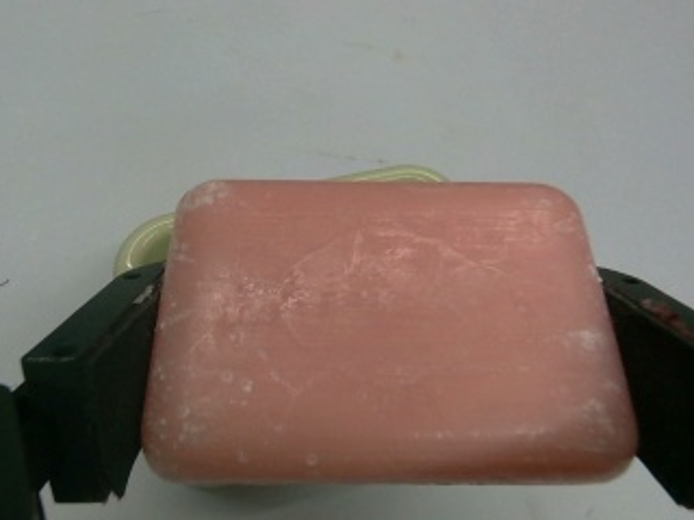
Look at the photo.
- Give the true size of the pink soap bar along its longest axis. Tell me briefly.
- 2.9 inches, roughly.
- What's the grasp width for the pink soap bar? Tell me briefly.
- It measures about 1.9 inches.
